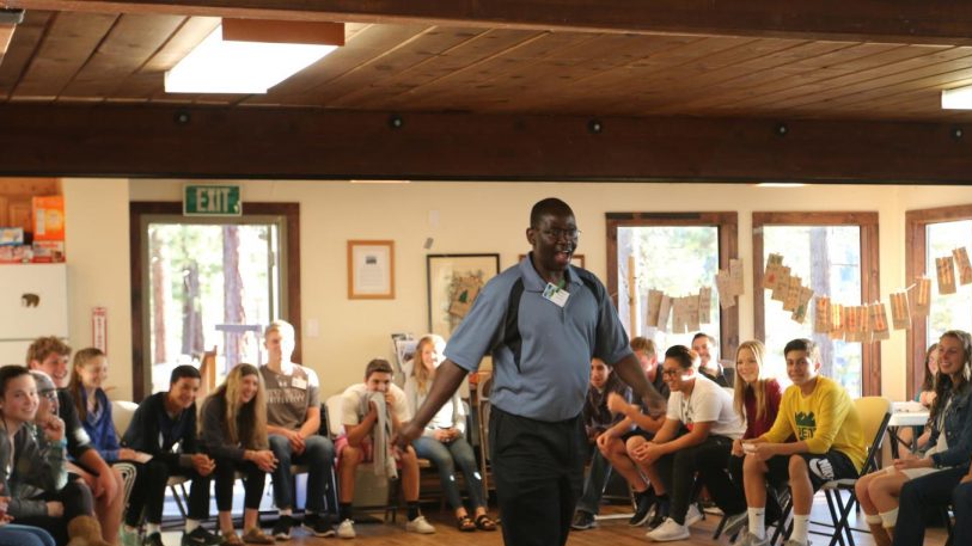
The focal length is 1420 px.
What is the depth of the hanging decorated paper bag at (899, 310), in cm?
1068.0
